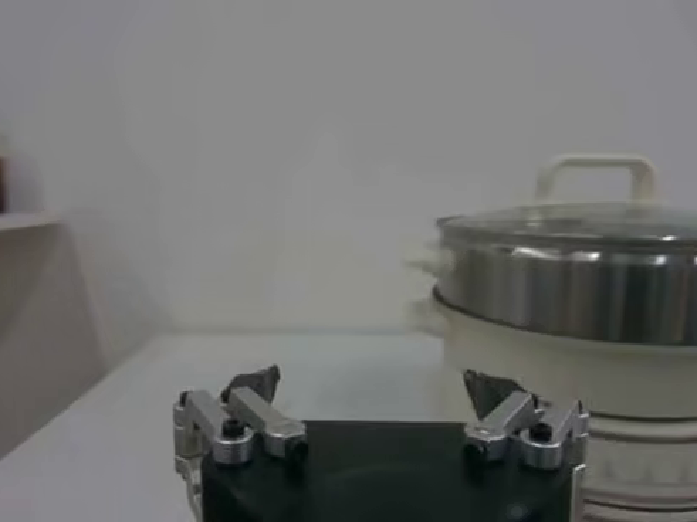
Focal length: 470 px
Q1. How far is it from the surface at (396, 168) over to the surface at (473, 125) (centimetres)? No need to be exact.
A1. 14 centimetres

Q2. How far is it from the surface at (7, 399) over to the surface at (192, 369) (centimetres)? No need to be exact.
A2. 48 centimetres

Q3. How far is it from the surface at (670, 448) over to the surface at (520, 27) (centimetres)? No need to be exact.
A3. 62 centimetres

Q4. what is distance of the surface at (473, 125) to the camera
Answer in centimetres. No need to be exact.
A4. 73 centimetres

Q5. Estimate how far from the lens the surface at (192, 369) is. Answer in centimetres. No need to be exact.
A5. 67 centimetres

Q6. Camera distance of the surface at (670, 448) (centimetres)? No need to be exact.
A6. 32 centimetres

